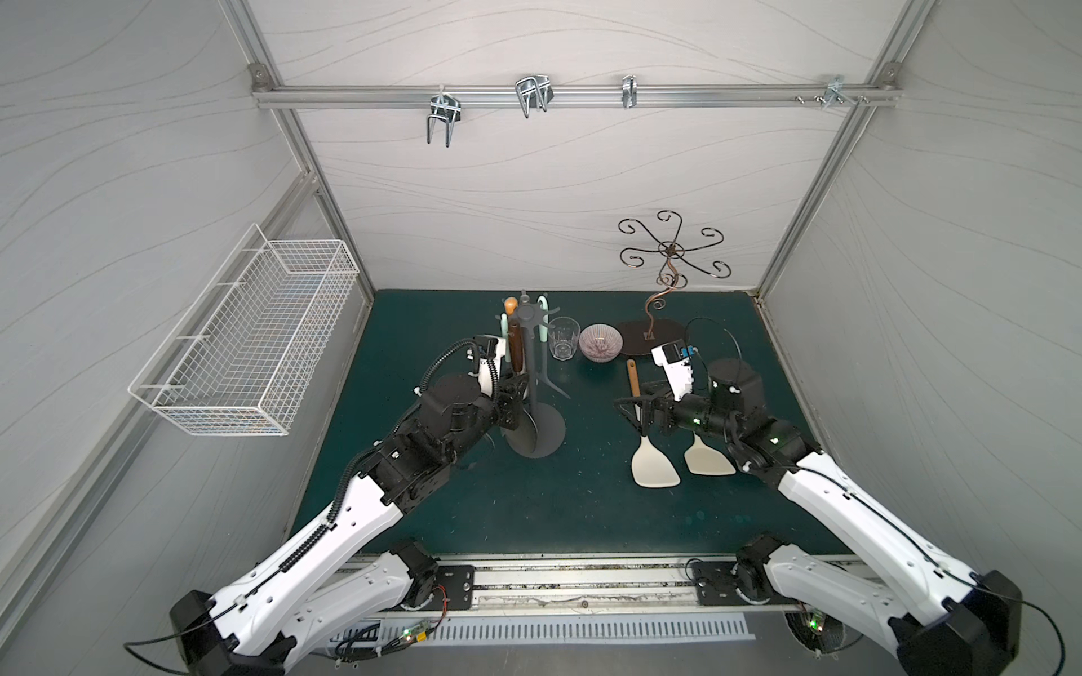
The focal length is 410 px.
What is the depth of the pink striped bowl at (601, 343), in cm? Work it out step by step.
Edge pixels: (586, 328), (616, 358)
True size ≈ 10.9 cm
Size in the image = √((616 - 586)² + (358 - 328)²) = 42 px
Depth = focal length × true size / size in the image = 410 × 10.9 / 42 = 106.4 cm
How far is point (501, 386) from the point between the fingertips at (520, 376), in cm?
8.9
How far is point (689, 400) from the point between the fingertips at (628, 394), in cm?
12.2
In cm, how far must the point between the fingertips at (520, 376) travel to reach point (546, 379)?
12.7
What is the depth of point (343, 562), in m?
0.455
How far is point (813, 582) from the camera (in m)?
0.571
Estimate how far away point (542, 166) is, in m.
0.955
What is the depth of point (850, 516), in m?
0.462
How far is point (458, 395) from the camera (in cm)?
50.9
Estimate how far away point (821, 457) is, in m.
0.523
